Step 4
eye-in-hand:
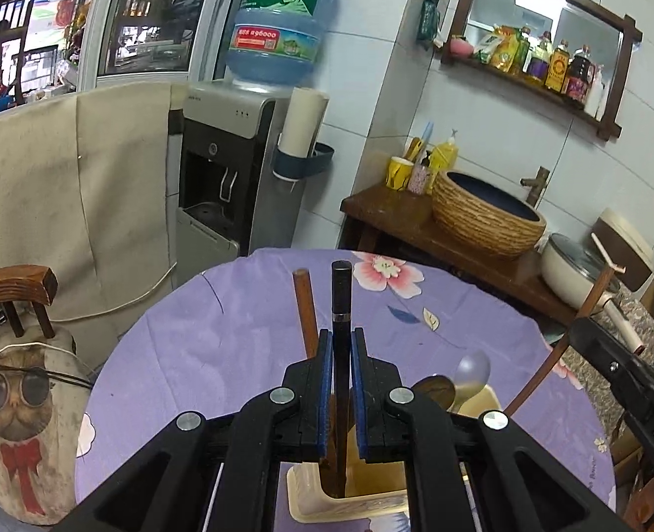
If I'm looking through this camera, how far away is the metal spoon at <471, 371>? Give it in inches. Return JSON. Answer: {"result_in": 7.6}
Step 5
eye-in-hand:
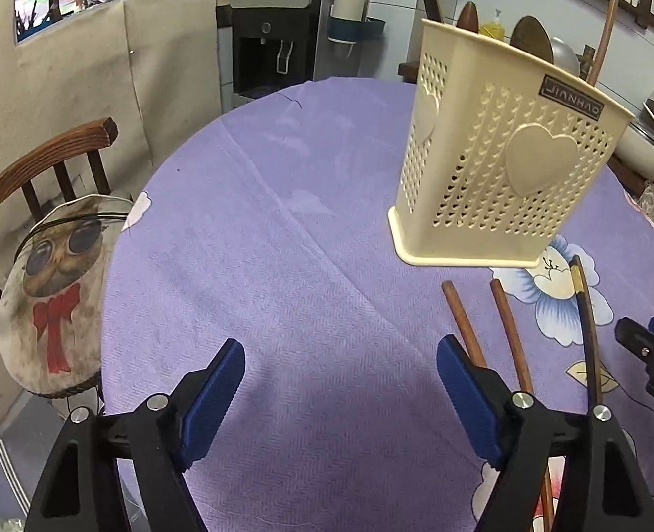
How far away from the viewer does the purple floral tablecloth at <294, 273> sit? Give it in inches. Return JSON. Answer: {"result_in": 7.8}
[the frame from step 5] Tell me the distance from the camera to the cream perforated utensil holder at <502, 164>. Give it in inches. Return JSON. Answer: {"result_in": 5.6}
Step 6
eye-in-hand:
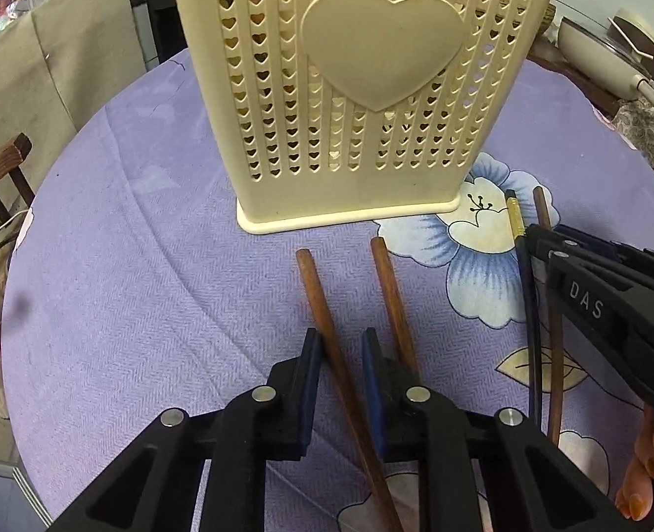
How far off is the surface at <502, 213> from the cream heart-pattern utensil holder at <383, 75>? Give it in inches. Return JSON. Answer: {"result_in": 5.0}
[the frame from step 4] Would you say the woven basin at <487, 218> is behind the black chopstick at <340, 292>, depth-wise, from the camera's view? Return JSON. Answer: {"result": true}
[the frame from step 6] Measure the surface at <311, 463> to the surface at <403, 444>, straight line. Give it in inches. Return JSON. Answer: {"result_in": 2.3}
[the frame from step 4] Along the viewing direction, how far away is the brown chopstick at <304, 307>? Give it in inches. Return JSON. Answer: {"result_in": 5.7}
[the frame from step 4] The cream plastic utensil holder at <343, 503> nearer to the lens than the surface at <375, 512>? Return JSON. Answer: {"result": true}
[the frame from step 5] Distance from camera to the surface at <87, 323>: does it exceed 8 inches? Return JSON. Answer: {"result": true}
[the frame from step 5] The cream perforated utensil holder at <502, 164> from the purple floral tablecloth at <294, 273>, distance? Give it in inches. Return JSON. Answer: {"result_in": 5.7}
